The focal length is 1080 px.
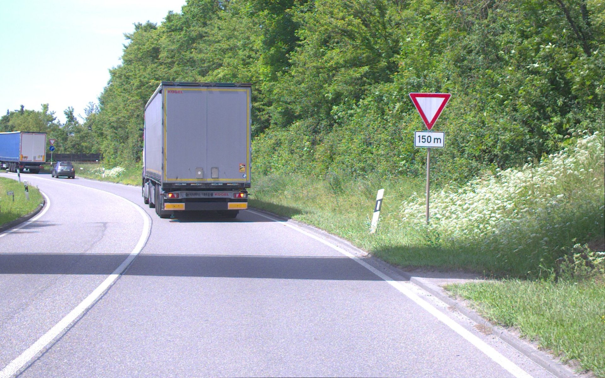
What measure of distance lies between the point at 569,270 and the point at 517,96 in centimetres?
1187

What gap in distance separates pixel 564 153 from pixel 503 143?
2.06 metres

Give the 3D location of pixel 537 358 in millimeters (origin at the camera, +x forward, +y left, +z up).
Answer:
(8474, -1856, -1356)

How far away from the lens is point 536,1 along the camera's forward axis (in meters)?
24.7

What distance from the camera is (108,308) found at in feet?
38.9

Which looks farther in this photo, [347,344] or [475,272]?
[475,272]

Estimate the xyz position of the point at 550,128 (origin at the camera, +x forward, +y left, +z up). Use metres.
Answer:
(23.52, -5.43, 1.23)

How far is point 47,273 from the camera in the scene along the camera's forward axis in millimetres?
16115

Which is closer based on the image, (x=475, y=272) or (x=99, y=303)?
(x=99, y=303)

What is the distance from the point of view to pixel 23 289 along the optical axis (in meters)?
14.0

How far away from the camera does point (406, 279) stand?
589 inches

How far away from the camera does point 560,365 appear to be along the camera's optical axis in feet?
26.5

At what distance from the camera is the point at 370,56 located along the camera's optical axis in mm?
41606

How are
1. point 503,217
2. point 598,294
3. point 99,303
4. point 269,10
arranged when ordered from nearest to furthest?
point 598,294 → point 99,303 → point 503,217 → point 269,10

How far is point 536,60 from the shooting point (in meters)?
25.2

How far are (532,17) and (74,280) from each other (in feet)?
47.1

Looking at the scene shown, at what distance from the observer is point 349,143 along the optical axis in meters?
43.0

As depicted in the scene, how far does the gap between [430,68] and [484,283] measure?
21.1 metres

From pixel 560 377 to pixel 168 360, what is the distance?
10.0 feet

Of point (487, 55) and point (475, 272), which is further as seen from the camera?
point (487, 55)

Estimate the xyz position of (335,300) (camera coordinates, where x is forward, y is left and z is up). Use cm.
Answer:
(1261, -41, -133)

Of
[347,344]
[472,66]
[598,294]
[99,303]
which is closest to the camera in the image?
[347,344]

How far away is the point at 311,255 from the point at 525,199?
3.96 meters
